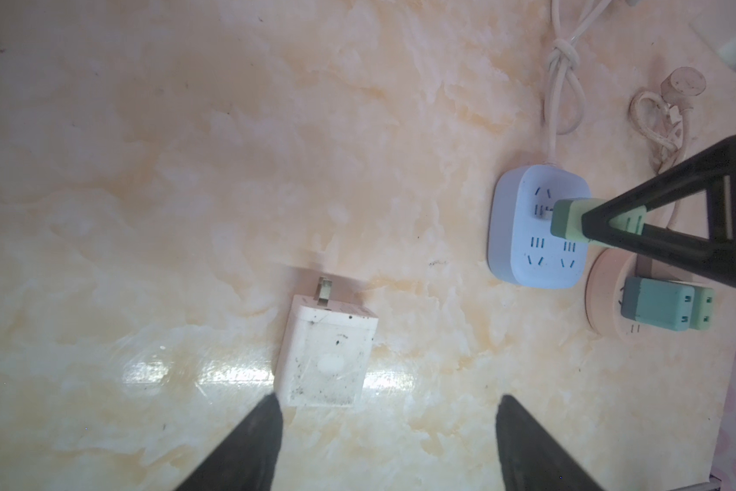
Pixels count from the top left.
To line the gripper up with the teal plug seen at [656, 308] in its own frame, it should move 10.4 inches right and 3.5 inches down.
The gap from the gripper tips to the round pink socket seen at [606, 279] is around 12.6 inches.
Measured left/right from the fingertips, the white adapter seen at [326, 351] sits 1.4 inches left.
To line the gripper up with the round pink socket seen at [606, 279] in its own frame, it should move 9.4 inches right and 3.2 inches down.
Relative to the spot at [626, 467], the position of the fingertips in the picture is higher.
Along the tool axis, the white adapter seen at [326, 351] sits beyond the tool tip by 2.8 inches.
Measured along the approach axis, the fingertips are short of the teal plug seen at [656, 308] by 6.3 inches.
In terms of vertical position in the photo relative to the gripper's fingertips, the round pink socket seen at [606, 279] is further up.
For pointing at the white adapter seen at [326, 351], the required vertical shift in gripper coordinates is down.
